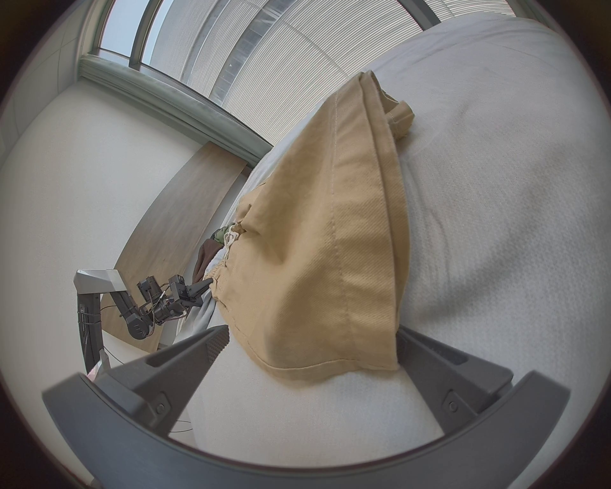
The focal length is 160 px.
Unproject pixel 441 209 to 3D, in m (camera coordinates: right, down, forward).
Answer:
(0.080, -0.021, 0.078)

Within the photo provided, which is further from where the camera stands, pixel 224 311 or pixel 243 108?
pixel 243 108

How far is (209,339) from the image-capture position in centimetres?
7.1

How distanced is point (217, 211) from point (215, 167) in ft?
1.21

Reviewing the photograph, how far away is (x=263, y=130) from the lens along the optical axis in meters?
1.11

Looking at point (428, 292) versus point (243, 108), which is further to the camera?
point (243, 108)

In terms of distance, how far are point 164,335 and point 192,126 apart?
4.836 feet

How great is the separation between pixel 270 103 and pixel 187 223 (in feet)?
3.26

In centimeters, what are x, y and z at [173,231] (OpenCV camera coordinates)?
(-79.5, -7.9, 83.8)

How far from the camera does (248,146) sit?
1.13 m

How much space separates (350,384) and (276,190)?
0.531 feet

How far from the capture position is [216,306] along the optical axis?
0.36 meters

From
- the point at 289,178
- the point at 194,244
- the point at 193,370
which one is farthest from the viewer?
the point at 194,244

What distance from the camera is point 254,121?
105.4cm

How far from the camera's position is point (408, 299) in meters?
0.07

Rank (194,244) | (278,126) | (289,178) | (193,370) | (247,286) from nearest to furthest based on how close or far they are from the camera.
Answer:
(193,370) → (289,178) → (247,286) → (194,244) → (278,126)

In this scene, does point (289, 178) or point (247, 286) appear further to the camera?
point (247, 286)

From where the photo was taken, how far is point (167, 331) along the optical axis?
0.71 meters

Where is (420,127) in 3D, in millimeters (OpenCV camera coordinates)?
(107, -109, 112)

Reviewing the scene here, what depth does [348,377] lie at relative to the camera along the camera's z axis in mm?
78

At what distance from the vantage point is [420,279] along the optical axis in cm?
7.5

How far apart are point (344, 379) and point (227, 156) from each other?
5.015 ft

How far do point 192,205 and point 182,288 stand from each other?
2.725 ft
